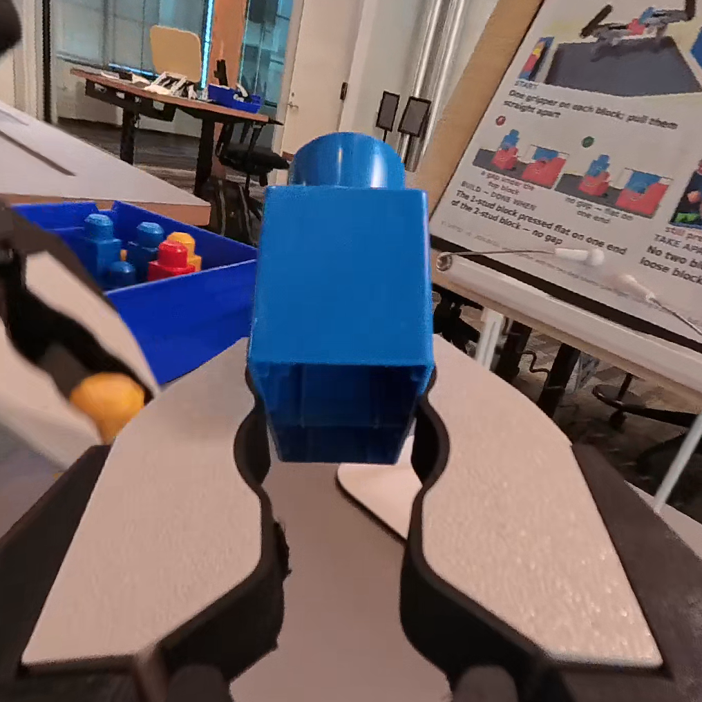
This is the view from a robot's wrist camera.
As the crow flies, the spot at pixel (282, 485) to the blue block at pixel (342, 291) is 12 inches.
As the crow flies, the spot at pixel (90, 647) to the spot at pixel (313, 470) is 14 inches.
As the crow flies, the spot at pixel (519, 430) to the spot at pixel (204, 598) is 2 inches.
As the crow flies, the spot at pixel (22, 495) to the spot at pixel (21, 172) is 26 inches.
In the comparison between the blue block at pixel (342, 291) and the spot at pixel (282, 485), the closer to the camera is the blue block at pixel (342, 291).
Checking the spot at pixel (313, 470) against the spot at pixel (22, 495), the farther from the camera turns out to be the spot at pixel (313, 470).
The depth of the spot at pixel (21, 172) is 32 inches.
